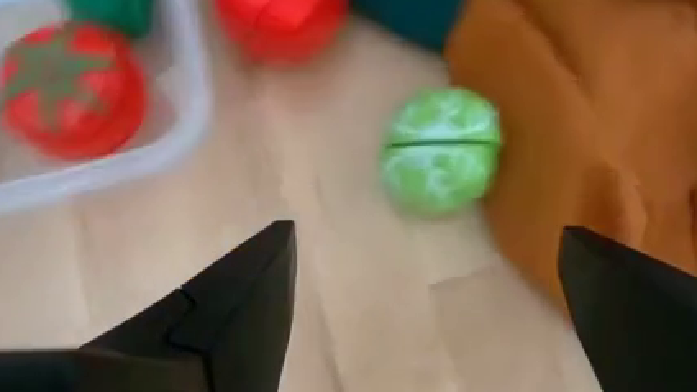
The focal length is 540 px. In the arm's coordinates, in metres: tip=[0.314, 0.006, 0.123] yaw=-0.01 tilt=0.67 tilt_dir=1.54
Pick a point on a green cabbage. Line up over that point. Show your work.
Green cabbage: at (443, 150)
Where the gripper would land: (393, 289)
Gap right in the image ≈ 0.018 m
Gap up in the image ≈ 0.049 m
Image right, in the arm's axes = (cos(yaw), sin(yaw)) = (cos(-0.01), sin(-0.01)) = (1.000, -0.010)
Image up, in the arm's axes = (-sin(yaw), cos(yaw)) = (0.010, 1.000)
Move = gap right · image right + gap up · image up = 0.018 · (1.000, -0.010) + 0.049 · (0.010, 1.000) = (0.018, 0.049) m
Goal = tip + move = (0.314, 0.006) + (0.018, 0.049) = (0.332, 0.055) m
Distance to move = √(0.018² + 0.049²) = 0.052 m
Lined up to begin with (within 0.02 m)? 0.052 ≥ 0.02, so no
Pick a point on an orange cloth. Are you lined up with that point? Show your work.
Orange cloth: at (641, 122)
Where the gripper would land: (393, 289)
Gap right in the image ≈ 0.108 m
Gap up in the image ≈ 0.071 m
Image right, in the arm's axes = (cos(yaw), sin(yaw)) = (cos(-0.01), sin(-0.01)) = (1.000, -0.010)
Image up, in the arm's axes = (-sin(yaw), cos(yaw)) = (0.010, 1.000)
Move = gap right · image right + gap up · image up = 0.108 · (1.000, -0.010) + 0.071 · (0.010, 1.000) = (0.109, 0.070) m
Goal = tip + move = (0.314, 0.006) + (0.109, 0.070) = (0.423, 0.076) m
Distance to move = √(0.109² + 0.070²) = 0.130 m
Lined up (within 0.02 m)? 0.130 ≥ 0.02, so no
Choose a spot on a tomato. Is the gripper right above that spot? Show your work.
Tomato: at (72, 88)
Where the gripper would land: (393, 289)
Gap right in the image ≈ -0.122 m
Gap up in the image ≈ 0.067 m
Image right, in the arm's axes = (cos(yaw), sin(yaw)) = (cos(-0.01), sin(-0.01)) = (1.000, -0.010)
Image up, in the arm's axes = (-sin(yaw), cos(yaw)) = (0.010, 1.000)
Move = gap right · image right + gap up · image up = -0.122 · (1.000, -0.010) + 0.067 · (0.010, 1.000) = (-0.121, 0.068) m
Goal = tip + move = (0.314, 0.006) + (-0.121, 0.068) = (0.193, 0.074) m
Distance to move = √((-0.121)² + 0.068²) = 0.139 m
Lined up (within 0.02 m)? 0.139 ≥ 0.02, so no
